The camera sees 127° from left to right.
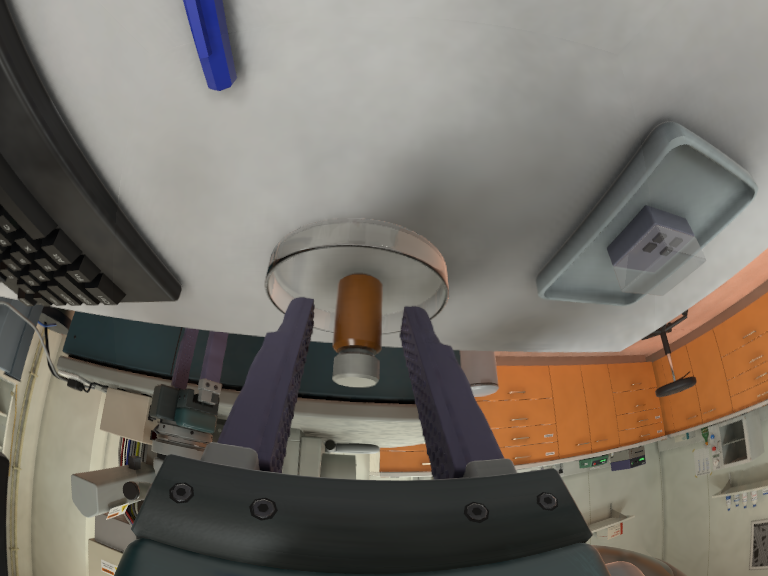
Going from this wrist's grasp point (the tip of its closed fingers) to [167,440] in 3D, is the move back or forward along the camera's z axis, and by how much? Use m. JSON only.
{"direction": "forward", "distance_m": 0.112}

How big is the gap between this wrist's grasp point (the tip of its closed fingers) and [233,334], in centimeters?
66.9

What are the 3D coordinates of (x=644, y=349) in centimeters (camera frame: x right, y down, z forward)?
(246.6, 58.2, 258.8)

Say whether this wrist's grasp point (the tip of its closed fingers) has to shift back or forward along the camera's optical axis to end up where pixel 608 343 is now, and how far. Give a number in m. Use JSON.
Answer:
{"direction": "forward", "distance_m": 0.094}

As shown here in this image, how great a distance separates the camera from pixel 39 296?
14.7 cm

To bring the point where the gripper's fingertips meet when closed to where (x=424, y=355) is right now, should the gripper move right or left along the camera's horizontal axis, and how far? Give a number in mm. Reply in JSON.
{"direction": "right", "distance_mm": 27}

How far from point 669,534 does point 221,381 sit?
4667mm

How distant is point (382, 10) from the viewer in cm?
6.5

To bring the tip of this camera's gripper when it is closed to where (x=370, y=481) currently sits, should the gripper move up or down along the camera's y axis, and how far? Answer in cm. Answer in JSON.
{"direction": "down", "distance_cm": 2.1}

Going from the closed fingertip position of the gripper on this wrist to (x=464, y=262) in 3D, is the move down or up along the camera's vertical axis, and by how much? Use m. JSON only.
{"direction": "up", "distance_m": 0.026}

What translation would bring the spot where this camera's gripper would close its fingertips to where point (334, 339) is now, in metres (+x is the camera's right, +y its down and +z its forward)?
(-0.009, 0.008, -0.018)

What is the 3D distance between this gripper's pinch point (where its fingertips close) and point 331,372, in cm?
59.9

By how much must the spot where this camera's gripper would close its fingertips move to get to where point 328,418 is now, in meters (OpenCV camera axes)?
(-0.102, 0.255, 0.505)

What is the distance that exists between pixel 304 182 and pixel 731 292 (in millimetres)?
3022

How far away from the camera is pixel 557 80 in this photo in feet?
0.26

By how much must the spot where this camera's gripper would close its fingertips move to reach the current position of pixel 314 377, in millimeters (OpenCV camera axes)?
(-138, 179, 554)

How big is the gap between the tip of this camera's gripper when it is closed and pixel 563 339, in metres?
0.18

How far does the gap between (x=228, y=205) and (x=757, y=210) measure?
0.869 ft

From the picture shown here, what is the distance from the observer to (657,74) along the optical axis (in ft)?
0.22

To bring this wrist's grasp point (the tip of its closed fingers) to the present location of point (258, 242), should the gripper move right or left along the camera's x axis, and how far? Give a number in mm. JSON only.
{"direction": "left", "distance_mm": 44}
